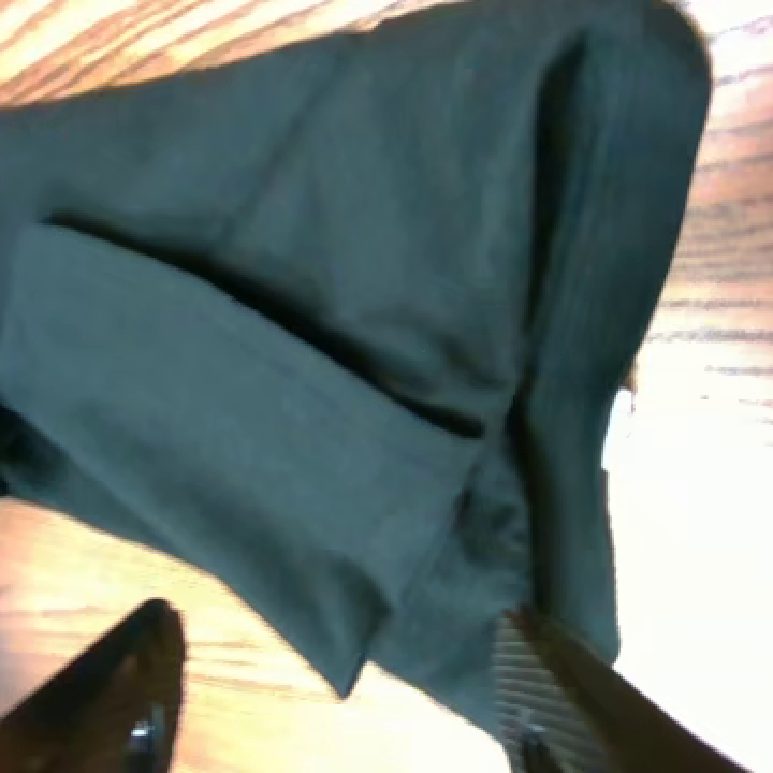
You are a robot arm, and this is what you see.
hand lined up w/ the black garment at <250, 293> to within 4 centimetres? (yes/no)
yes
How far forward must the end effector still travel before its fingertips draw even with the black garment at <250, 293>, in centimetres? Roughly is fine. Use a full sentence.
The approach-axis offset between the TCP and the black garment at <250, 293> is 13 centimetres.
